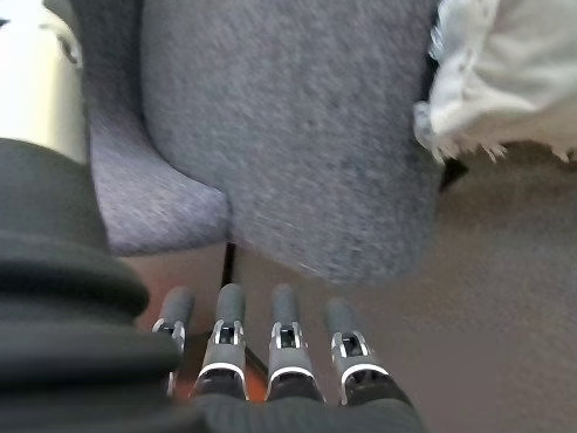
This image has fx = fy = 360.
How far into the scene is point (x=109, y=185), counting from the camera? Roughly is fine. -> 0.44 metres
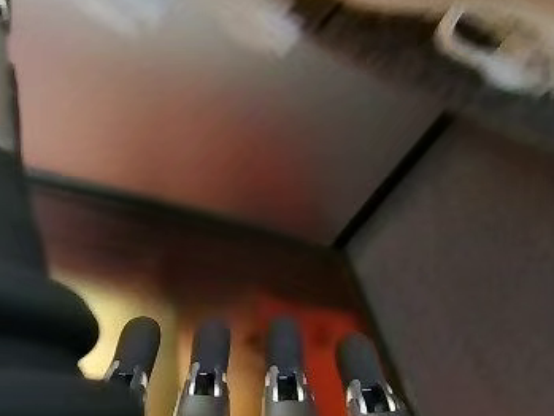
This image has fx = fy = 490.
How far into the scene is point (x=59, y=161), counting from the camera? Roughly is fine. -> 0.89 metres
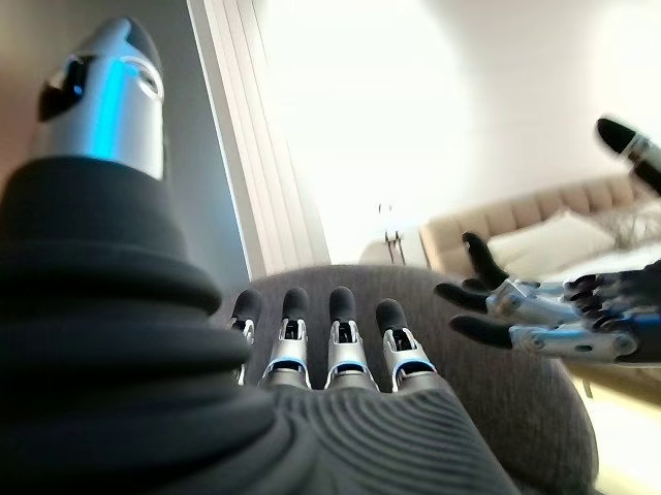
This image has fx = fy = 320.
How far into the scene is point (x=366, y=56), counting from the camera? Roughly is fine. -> 1.87 metres
